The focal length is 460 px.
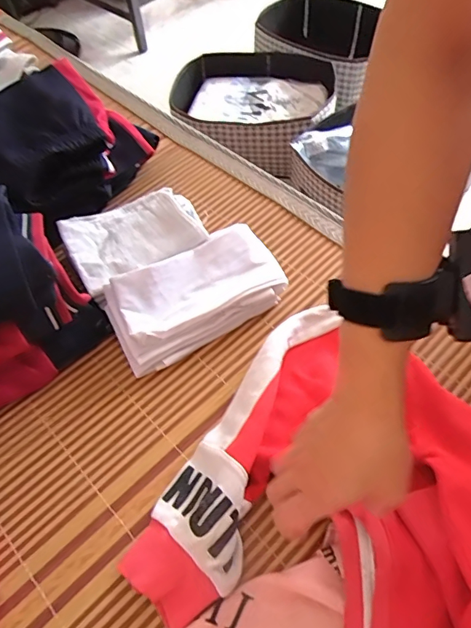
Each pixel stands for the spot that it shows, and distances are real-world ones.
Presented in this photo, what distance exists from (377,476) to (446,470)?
3.97 inches

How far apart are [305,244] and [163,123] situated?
0.308 metres

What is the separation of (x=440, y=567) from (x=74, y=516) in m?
0.287

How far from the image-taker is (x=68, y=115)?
53.7 cm

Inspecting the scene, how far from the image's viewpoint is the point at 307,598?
1.118 feet

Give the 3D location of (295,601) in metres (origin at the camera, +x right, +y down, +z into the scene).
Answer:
(0.044, 0.211, 0.340)

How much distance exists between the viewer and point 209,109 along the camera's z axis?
1.356 metres

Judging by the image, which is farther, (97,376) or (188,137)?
(188,137)

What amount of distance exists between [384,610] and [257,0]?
89.70 inches

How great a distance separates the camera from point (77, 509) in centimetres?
39.8

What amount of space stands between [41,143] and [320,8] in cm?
138.9

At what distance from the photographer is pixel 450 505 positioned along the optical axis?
34.2 cm

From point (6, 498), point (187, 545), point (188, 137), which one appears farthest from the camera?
point (188, 137)

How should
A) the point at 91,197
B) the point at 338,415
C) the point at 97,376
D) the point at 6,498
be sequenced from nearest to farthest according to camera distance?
the point at 338,415 < the point at 6,498 < the point at 97,376 < the point at 91,197

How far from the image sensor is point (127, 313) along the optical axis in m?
0.463

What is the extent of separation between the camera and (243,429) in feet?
1.303

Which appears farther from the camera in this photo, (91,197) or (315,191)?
(315,191)

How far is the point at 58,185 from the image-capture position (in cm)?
51.5

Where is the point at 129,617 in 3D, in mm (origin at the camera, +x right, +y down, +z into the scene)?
(-80, 229, 351)

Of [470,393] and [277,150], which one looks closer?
[470,393]

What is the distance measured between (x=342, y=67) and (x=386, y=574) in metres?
1.324

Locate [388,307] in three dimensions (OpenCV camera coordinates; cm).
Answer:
(8.7, -0.4, 26.3)

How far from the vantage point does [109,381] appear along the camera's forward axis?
1.531 feet
